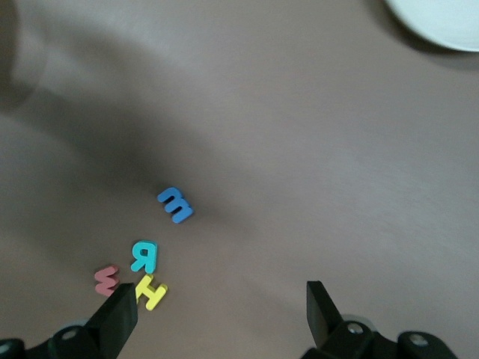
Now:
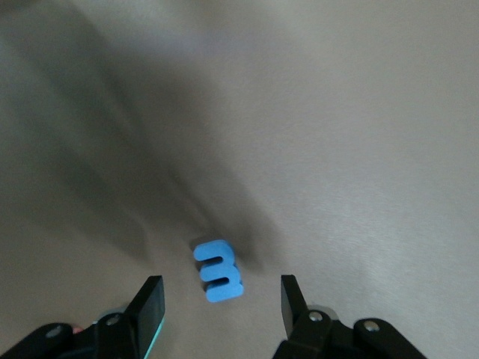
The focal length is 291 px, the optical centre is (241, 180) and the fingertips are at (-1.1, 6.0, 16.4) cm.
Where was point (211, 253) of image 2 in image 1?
[167, 195]
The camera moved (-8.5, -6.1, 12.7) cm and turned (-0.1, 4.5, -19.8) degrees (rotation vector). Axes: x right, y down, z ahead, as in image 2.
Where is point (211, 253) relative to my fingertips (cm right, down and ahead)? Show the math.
Same point in image 1: (167, 195)
Lens distortion: small
With the camera's turn undone = (167, 195) rotated by (0.1, -4.5, 19.8) degrees = (142, 164)
Disparity in y = 164 - 253 = -89 px
Pixels from centre = 164 - 180 = -16 px
Depth = (focal length · move down - pixels from centre · move ahead) / disparity = (291 · (-6.1) - (-16) · 12.7) / (-89) = (-1775.1 - (-203.2)) / (-89) = -1571.9 / (-89) = 17.7 cm
Right of the camera = (x - centre x) · depth / focal length = (211 - 241) · 17.7 / 291 = -1.8 cm
Down from the camera = (y - centre y) · depth / focal length = (253 - 180) · 17.7 / 291 = 4.4 cm
From the fingertips = (right, down, depth) - fingertips = (-1.8, 4.4, 17.7) - (-1.1, 6.0, 16.4) = (-0.7, -1.6, 1.3) cm
Between the fingers? no
